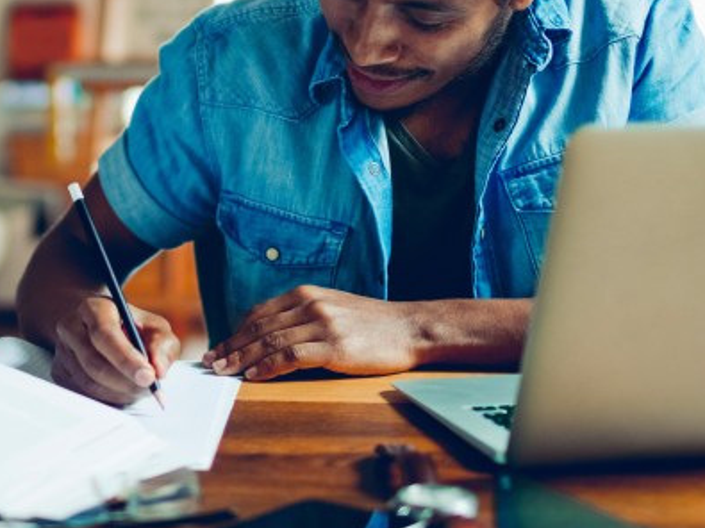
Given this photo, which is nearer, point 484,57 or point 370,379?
point 370,379

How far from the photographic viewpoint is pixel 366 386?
46.1 inches

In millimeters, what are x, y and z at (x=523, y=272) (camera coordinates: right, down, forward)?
(179, 7, 1504)

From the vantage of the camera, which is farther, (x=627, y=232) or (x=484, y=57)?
(x=484, y=57)

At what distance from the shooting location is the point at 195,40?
153 centimetres

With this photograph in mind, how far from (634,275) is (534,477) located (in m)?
0.15

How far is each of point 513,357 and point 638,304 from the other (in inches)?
16.3

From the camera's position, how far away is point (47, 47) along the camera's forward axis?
4735 mm

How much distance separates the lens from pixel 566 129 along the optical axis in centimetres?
151

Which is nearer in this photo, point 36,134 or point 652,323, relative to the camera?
point 652,323

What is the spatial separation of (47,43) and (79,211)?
12.0 feet

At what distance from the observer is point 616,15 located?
1520mm

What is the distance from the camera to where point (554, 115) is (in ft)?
4.92

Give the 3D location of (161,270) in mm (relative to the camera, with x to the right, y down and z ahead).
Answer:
(-625, 22, 4481)

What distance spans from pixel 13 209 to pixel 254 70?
3247mm

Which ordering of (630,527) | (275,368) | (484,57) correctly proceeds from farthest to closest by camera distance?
(484,57), (275,368), (630,527)

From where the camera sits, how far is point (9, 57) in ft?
15.6

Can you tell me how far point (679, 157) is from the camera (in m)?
0.84

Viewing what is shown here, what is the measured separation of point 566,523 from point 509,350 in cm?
46

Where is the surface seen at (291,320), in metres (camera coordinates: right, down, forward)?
(-0.05, 0.05, 1.20)

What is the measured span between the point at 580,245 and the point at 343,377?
1.36 ft

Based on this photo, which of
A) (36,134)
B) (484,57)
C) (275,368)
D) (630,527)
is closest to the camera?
(630,527)

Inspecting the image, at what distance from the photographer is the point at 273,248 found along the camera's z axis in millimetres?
1515
